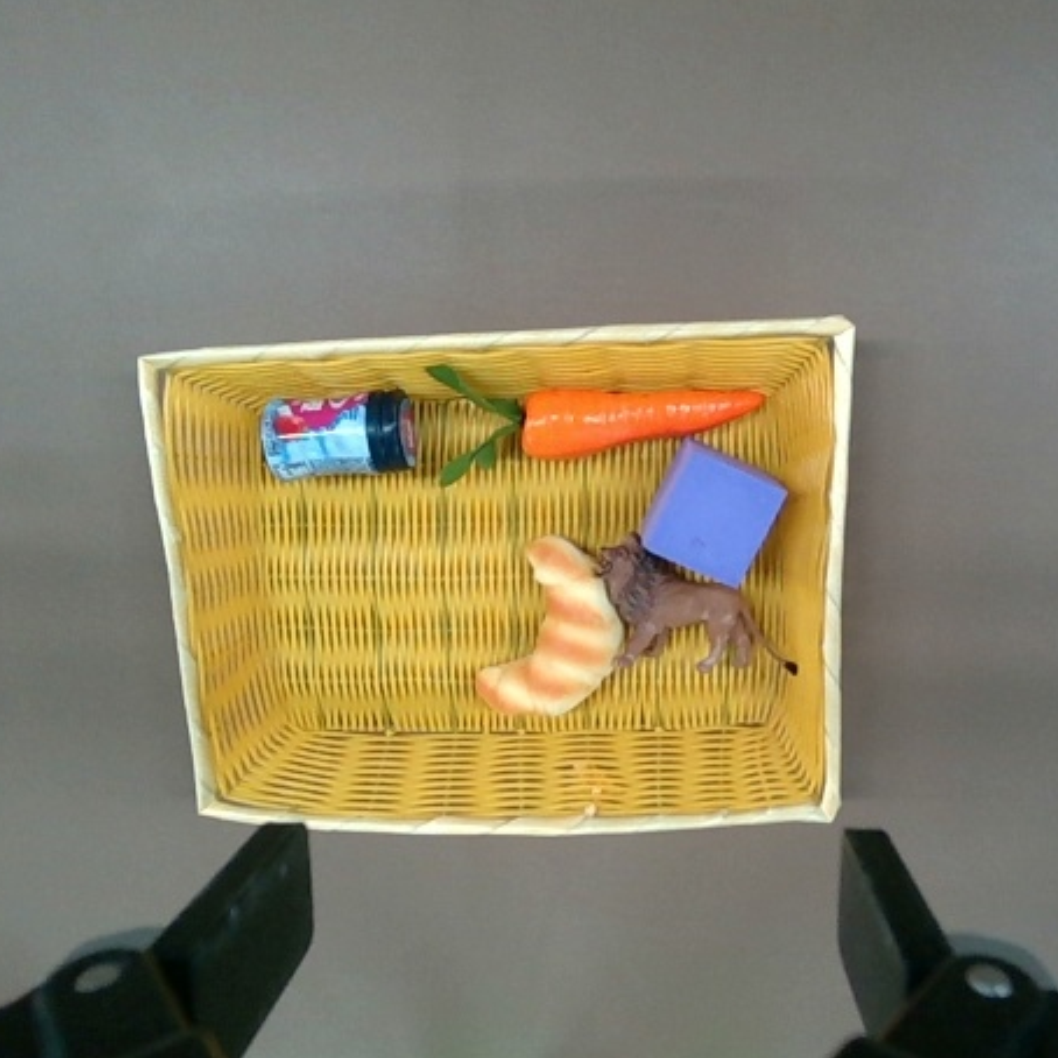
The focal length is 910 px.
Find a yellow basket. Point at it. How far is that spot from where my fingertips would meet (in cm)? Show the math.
Where the fingertips would meet: at (584, 849), depth ≈ 16.4 cm
Yellow basket: at (341, 604), depth ≈ 57.3 cm
Ahead = object depth - fingertip depth = 57.3 - 16.4 = 40.9 cm
Right of the fingertips ≈ -18.2 cm
Down from the fingertips ≈ -0.6 cm
Total distance = √(ahead² + right² + down²) = √(40.9² + (-18.2)² + (-0.6)²) = 44.8 cm
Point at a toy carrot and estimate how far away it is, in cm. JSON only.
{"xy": [569, 422], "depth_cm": 51.7}
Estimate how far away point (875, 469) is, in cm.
55.1
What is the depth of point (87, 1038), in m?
0.10
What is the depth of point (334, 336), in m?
0.55
